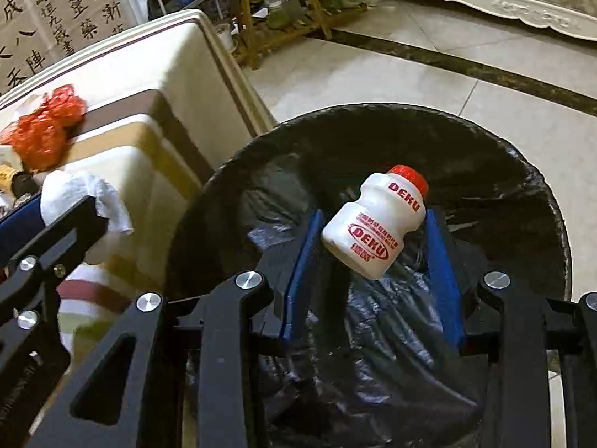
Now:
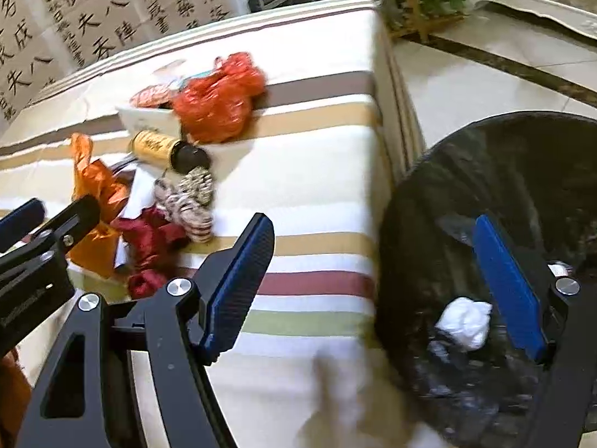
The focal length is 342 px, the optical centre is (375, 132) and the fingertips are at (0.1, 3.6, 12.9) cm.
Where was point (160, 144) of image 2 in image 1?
[6, 176]
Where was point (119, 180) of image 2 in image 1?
out of view
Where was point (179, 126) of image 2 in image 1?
[19, 159]
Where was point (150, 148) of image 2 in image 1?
[2, 180]
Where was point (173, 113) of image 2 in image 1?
[12, 148]
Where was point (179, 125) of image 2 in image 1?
[19, 158]
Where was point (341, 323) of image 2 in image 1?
[78, 324]
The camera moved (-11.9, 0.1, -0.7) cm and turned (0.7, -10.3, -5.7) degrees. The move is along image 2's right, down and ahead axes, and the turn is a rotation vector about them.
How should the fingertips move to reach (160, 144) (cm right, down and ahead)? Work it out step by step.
Match in image 1: (6, 176)
Lens distortion: too large to triangulate
Estimated depth ≈ 20.4 cm
Right of the camera ≈ -15.1 cm
Down from the camera ≈ 0.8 cm
From the fingertips = (right, down, depth) - fingertips = (-15.1, 0.8, 20.4) - (0.1, 3.6, 12.9) = (-15.2, -2.8, 7.5) cm
Would closing now pinch that exact spot? no
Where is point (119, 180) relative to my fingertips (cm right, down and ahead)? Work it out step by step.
Match in image 1: out of view, so can't triangulate
Estimated depth ≈ 20.2 cm
Right of the camera ≈ -19.3 cm
Down from the camera ≈ 3.6 cm
From the fingertips = (right, down, depth) - fingertips = (-19.3, 3.6, 20.2) - (0.1, 3.6, 12.9) = (-19.4, 0.0, 7.3) cm
Would closing now pinch that exact spot? no
